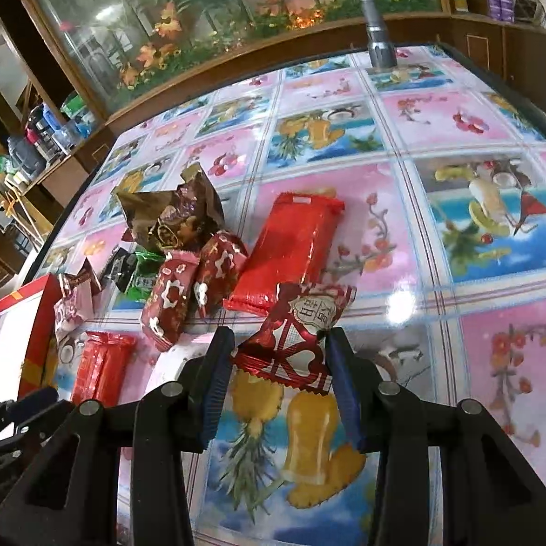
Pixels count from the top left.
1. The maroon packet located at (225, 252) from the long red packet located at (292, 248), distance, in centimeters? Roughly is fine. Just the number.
5
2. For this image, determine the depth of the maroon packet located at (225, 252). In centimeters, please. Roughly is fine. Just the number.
20
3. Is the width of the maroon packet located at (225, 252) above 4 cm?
no
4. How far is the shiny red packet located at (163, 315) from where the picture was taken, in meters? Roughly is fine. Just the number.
0.19
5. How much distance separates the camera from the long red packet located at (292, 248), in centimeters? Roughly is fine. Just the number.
19
